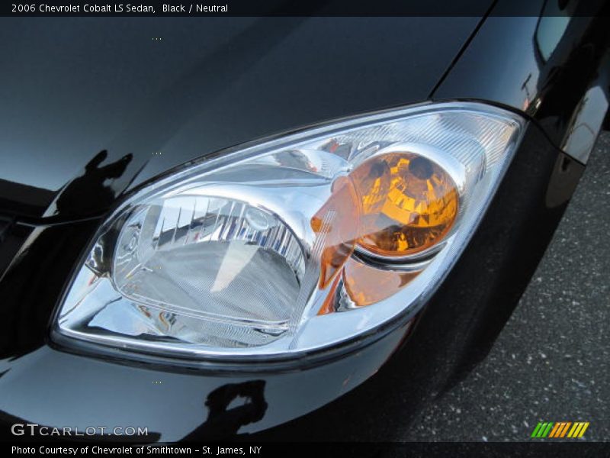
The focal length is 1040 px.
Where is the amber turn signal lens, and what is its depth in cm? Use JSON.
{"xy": [403, 204], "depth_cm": 93.2}
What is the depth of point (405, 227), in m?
0.933
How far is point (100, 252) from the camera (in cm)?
93.0
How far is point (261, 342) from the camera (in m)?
0.924
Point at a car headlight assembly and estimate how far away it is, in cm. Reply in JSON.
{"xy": [294, 236], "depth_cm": 93.0}
